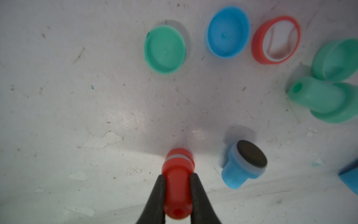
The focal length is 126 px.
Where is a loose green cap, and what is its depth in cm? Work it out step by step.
Position in the image: (164, 49)
Edges: (143, 52), (185, 47)
Span in pixels = √((185 − 143)² + (52 − 47)²) = 42 px
Real span ≈ 2.7 cm
Distance = focal length × real span ÷ span in pixels = 126 × 2.7 ÷ 42 = 8.1 cm
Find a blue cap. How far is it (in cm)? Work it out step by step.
Position in the image: (227, 32)
Edges: (209, 25), (249, 38)
Span in pixels = √((249 − 209)² + (38 − 25)²) = 42 px
Real span ≈ 2.6 cm
Distance = focal length × real span ÷ span in pixels = 126 × 2.6 ÷ 42 = 7.8 cm
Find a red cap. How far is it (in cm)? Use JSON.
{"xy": [276, 39], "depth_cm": 7.9}
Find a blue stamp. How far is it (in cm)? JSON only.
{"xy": [241, 164], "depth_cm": 9.5}
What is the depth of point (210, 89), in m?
0.096
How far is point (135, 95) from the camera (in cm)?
9.5
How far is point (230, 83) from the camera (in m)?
0.094
